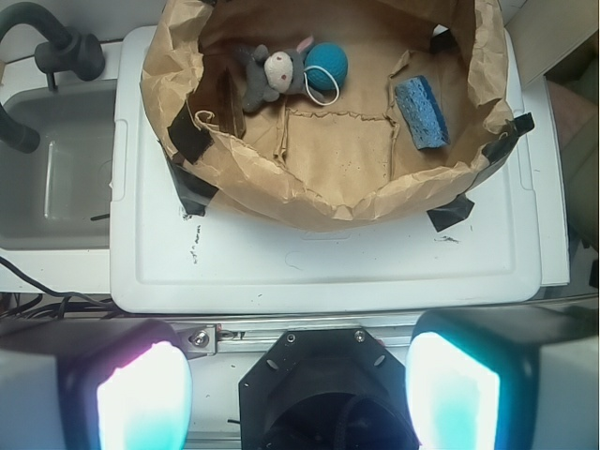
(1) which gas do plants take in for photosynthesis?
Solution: carbon dioxide
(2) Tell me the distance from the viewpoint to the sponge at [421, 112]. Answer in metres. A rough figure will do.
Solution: 0.27 meters.
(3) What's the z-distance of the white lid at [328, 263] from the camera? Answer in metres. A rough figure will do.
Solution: 0.29 meters.
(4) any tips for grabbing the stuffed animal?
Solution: grip the body gently, avoid snagging the string
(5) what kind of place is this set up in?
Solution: It looks like a kitchen-style counter with a grey sink and faucet, with a white plastic surface next to it.
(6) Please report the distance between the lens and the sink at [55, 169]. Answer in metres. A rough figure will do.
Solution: 0.35 meters.
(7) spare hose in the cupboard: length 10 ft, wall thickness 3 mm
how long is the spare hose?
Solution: 10 ft
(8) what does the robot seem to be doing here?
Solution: It seems to be picking items out of an open brown paper container or putting them in.
